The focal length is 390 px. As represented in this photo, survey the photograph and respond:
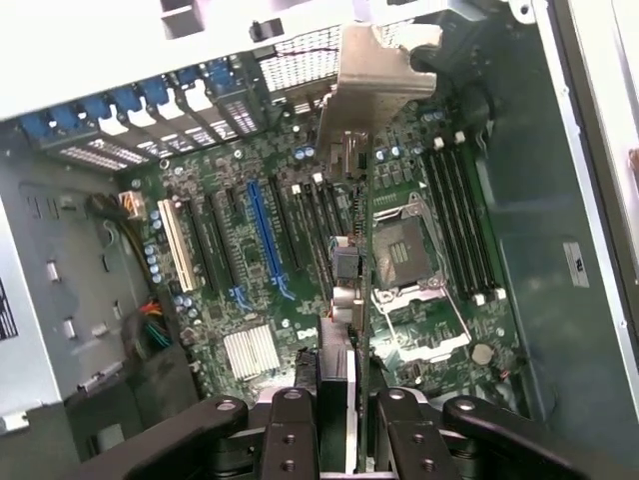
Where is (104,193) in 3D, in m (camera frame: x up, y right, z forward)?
(0.044, -0.187, 0.340)

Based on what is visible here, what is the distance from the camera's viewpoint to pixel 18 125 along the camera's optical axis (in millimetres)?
253

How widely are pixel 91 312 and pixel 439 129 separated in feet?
1.079

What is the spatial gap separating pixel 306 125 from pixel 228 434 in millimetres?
314

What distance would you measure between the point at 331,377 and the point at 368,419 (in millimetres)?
16

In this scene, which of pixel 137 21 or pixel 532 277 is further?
pixel 137 21

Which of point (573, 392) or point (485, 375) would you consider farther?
point (485, 375)

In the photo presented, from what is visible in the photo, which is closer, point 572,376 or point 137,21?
point 572,376

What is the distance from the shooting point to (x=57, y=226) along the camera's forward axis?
267 mm

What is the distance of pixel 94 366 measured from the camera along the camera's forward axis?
0.264 meters

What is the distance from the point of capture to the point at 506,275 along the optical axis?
1.200 ft

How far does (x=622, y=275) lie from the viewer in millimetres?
222

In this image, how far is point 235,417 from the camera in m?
0.095

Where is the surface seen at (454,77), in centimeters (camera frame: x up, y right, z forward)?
(15.2, 12.4, 35.6)

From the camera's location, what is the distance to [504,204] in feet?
1.113

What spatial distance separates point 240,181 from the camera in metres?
0.368

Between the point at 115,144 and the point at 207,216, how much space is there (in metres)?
0.102

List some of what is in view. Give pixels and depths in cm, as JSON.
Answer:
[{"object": "gpu", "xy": [374, 79], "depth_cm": 9.6}]
